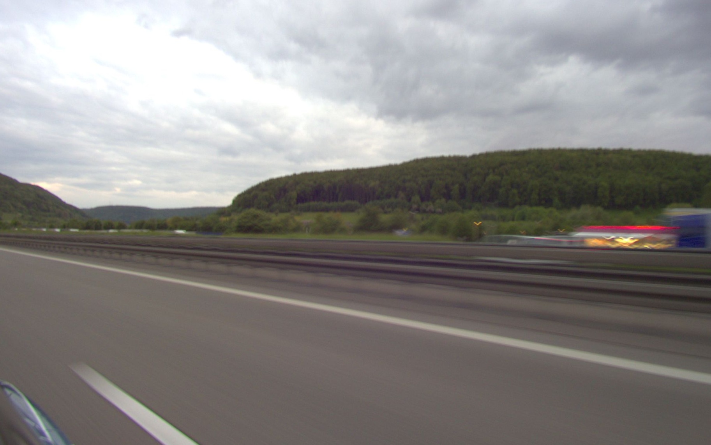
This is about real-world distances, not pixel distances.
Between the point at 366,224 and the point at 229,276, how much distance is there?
66.6 metres

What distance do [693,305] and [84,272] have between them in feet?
55.4

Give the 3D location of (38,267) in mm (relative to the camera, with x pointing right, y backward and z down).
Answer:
(-13429, -16046, 1834)

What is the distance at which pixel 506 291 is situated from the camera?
20.8 feet

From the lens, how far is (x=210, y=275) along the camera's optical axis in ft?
42.3

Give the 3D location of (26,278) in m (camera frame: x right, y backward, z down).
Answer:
(-10.73, -12.34, 1.76)

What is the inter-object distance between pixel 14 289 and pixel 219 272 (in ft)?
18.3

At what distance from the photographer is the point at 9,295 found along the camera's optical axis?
8844 mm

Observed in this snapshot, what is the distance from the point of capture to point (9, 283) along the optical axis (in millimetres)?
10881

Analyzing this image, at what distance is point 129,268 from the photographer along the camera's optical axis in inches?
613

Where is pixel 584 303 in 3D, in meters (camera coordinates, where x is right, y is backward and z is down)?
(3.31, -5.74, 1.14)

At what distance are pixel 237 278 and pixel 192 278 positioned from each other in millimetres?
1571

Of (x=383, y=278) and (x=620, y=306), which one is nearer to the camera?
(x=620, y=306)

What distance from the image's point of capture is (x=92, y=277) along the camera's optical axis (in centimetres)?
1238

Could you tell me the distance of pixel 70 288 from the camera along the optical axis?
9.96 m

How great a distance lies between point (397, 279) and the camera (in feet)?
25.2

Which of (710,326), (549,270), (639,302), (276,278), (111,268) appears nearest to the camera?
(639,302)

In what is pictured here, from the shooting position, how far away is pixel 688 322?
6412 mm

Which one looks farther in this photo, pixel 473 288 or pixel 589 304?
pixel 473 288

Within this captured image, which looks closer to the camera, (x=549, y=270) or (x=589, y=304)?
(x=589, y=304)

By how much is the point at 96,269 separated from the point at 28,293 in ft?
19.6

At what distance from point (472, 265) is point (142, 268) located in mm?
12872

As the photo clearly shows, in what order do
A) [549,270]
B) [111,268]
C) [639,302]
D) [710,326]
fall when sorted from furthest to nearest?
[111,268], [549,270], [710,326], [639,302]
